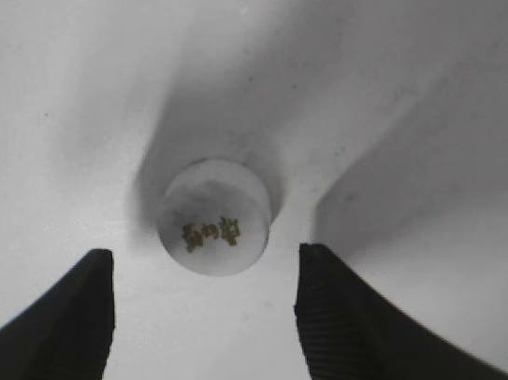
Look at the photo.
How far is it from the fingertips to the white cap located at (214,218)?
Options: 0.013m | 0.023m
0.023m
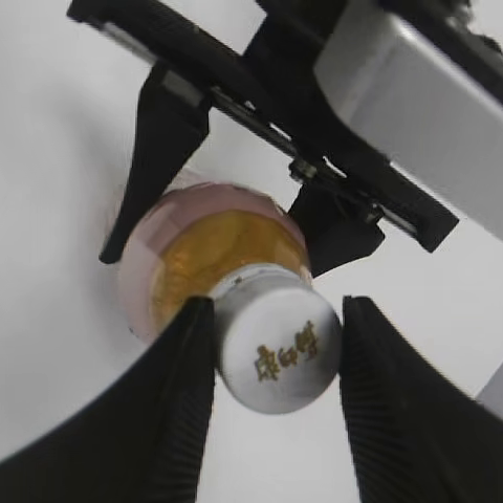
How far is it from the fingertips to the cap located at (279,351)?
0.004m.
